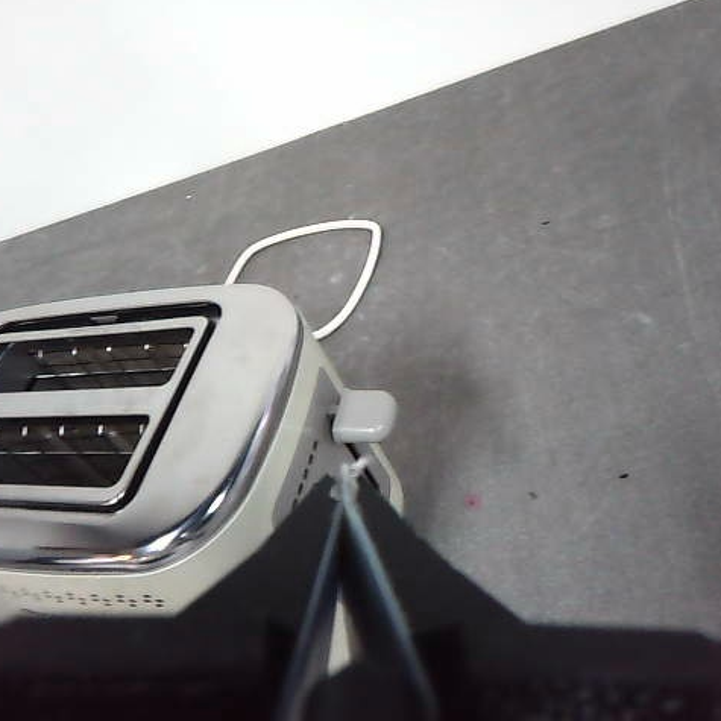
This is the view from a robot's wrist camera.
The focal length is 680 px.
- Give me the range from the camera to the button.
(A) 32.2 centimeters
(B) 53.9 centimeters
- (A) 32.2 centimeters
- The button: how wide?
(A) 1.6 centimeters
(B) 9.6 centimeters
(C) 5.3 centimeters
(D) 2.9 centimeters
- (D) 2.9 centimeters
